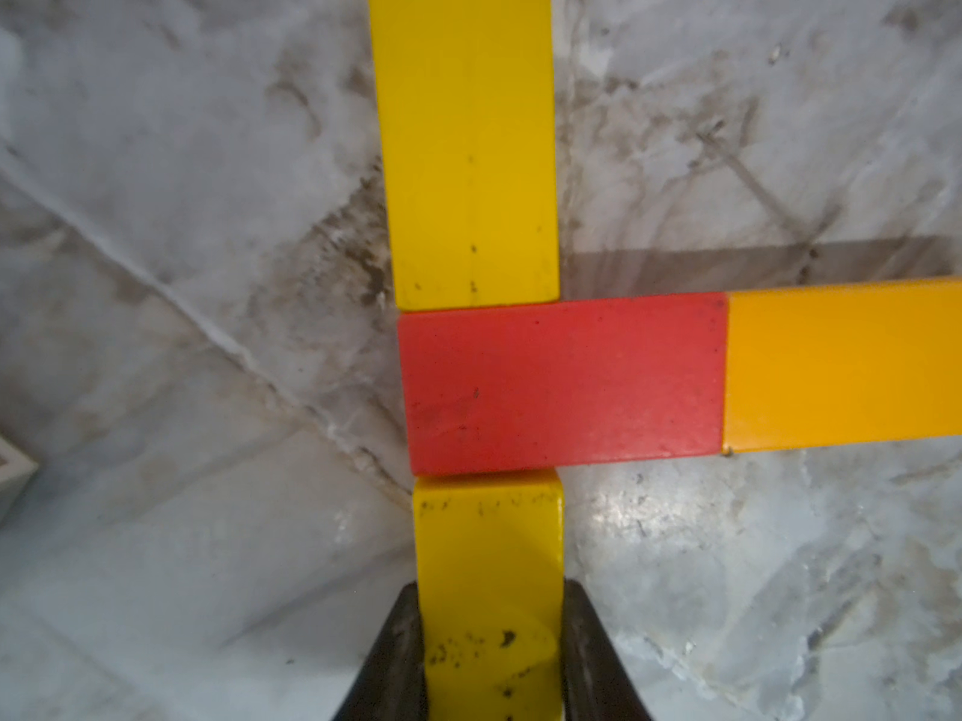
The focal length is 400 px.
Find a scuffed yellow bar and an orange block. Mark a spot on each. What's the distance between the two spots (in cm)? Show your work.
Scuffed yellow bar: pixel (490, 548), depth ≈ 8.0 cm
Orange block: pixel (881, 365), depth ≈ 7.7 cm
Offset in the image plane ≈ 8.2 cm
Depth offset = 8.0 - 7.7 = 0.3 cm
Straight-line distance = √(offset in the image plane² + depth offset²) = √(8.2² + 0.3²) = 8.2 cm
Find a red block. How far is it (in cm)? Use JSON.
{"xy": [562, 383], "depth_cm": 7.6}
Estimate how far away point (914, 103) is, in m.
0.084
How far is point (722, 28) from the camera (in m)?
0.081
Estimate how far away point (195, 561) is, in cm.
9.5
